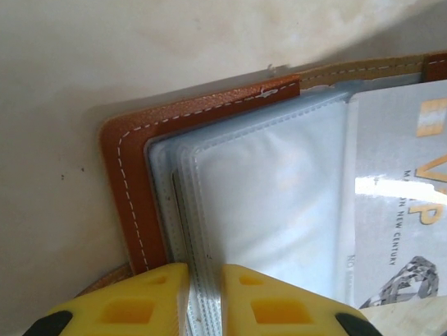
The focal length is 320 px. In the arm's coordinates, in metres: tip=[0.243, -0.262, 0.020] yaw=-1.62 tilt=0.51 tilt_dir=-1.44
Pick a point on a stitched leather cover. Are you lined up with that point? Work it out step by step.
Stitched leather cover: pixel (135, 175)
Going straight down, the gripper lands at: (202, 279)
Offset right in the image ≈ -0.017 m
Offset up in the image ≈ 0.034 m
Image right, in the arm's axes = (cos(yaw), sin(yaw)) = (cos(-1.62), sin(-1.62)) = (-0.049, -0.999)
Image up, in the arm's axes = (-sin(yaw), cos(yaw)) = (0.999, -0.049)
Move = offset right · image right + offset up · image up = -0.017 · (-0.049, -0.999) + 0.034 · (0.999, -0.049) = (0.035, 0.015) m
Target = tip + move = (0.243, -0.262) + (0.035, 0.015) = (0.278, -0.247) m
Length of the move = √(0.035² + 0.015²) = 0.038 m
Lined up (within 0.02 m)? 0.038 ≥ 0.02, so no
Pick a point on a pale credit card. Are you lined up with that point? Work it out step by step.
Pale credit card: pixel (418, 209)
Going straight down, the gripper lands at: (202, 279)
Offset right in the image ≈ 0.077 m
Offset up in the image ≈ 0.010 m
Image right, in the arm's axes = (cos(yaw), sin(yaw)) = (cos(-1.62), sin(-1.62)) = (-0.049, -0.999)
Image up, in the arm's axes = (-sin(yaw), cos(yaw)) = (0.999, -0.049)
Move = offset right · image right + offset up · image up = 0.077 · (-0.049, -0.999) + 0.010 · (0.999, -0.049) = (0.006, -0.077) m
Target = tip + move = (0.243, -0.262) + (0.006, -0.077) = (0.249, -0.339) m
Length of the move = √(0.006² + (-0.077)²) = 0.077 m
Lined up (within 0.02 m)? 0.077 ≥ 0.02, so no
